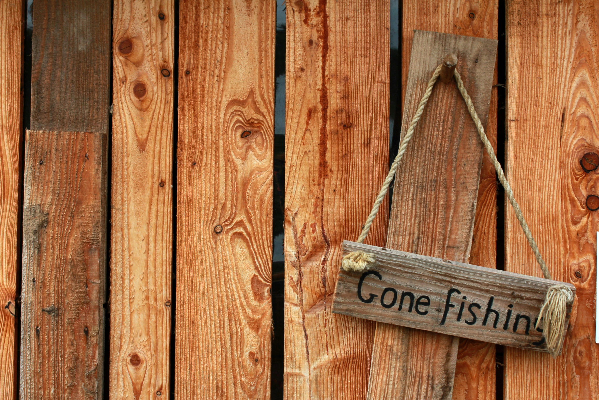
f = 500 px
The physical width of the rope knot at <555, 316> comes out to 1.3 inches.
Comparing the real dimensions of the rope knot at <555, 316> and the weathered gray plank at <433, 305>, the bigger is the weathered gray plank.
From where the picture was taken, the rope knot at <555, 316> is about 23.5 inches away.
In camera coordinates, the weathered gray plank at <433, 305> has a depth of 24.3 inches.
